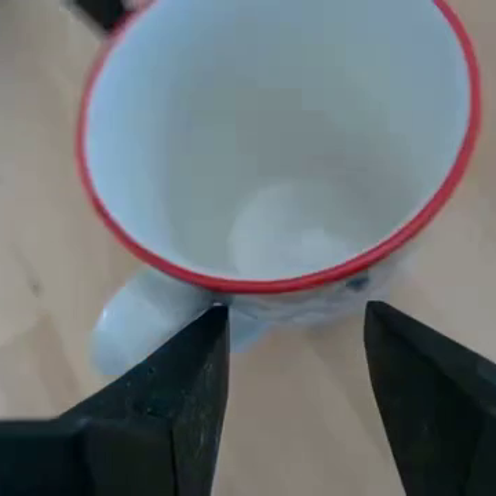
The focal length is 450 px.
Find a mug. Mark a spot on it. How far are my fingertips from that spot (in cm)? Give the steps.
Where the fingertips would meet: at (300, 325), depth ≈ 10.9 cm
Mug: at (277, 128), depth ≈ 14.1 cm
Ahead = object depth - fingertip depth = 14.1 - 10.9 = 3.2 cm
Right of the fingertips ≈ -0.4 cm
Down from the fingertips ≈ -5.7 cm
Total distance = √(ahead² + right² + down²) = √(3.2² + (-0.4)² + (-5.7)²) = 6.5 cm
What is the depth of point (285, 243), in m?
0.16
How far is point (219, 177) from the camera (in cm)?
14.5
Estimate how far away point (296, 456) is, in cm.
16.5
